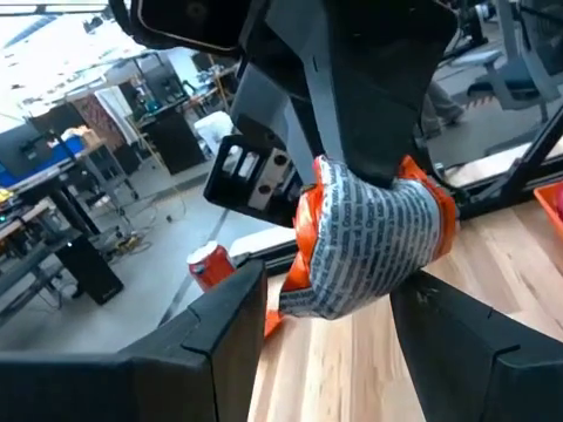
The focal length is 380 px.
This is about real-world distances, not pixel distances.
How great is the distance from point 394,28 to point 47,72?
221.21 inches

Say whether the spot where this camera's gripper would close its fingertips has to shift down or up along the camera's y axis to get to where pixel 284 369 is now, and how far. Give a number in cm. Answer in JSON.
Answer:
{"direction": "down", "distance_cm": 18.4}

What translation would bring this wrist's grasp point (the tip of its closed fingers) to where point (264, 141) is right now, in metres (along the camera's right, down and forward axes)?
(-0.022, -0.051, 0.059)

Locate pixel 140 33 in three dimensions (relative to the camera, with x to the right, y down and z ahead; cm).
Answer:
(-5.5, -6.9, 15.0)

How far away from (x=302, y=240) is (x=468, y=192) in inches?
23.09

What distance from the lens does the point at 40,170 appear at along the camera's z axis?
4.10 meters

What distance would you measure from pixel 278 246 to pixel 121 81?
5.24 meters

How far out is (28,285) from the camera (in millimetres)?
3552

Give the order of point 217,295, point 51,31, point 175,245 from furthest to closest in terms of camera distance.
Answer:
point 51,31, point 175,245, point 217,295

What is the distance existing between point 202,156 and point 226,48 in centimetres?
573.6

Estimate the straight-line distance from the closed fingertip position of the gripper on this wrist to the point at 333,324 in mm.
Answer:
433

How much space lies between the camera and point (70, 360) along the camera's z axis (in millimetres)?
36

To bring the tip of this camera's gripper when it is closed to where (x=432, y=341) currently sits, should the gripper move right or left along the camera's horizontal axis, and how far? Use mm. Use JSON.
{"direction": "right", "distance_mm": 17}

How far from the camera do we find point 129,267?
362.6cm

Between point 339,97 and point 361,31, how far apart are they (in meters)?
0.03

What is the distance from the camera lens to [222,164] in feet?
0.60

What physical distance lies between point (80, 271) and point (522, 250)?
3.34 meters

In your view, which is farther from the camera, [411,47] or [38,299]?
[38,299]

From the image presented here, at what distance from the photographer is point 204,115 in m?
5.64

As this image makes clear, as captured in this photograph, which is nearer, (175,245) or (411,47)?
(411,47)

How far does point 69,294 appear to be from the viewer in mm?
3605

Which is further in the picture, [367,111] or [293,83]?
[293,83]

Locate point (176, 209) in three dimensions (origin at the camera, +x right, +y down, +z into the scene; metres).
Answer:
(-1.229, -0.020, 4.530)

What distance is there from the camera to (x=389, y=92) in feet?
0.35

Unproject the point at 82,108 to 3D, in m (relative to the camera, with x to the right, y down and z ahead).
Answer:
(-2.534, -1.311, 4.946)

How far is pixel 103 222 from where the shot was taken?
4959 mm

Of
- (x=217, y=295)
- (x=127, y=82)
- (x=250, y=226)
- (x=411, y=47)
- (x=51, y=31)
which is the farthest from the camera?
(x=127, y=82)
